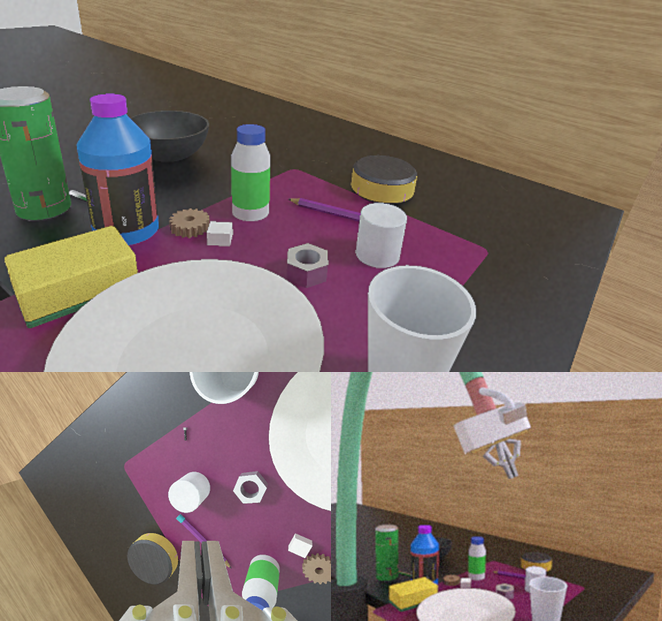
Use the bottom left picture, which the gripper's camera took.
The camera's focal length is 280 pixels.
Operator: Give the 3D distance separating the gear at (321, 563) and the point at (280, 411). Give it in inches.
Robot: 8.2
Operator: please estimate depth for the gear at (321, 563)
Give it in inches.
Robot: 14.7
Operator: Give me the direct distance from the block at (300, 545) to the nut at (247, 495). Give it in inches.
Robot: 3.8
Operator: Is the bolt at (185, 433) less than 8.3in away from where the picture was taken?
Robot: no
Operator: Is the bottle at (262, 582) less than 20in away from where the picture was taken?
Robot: yes
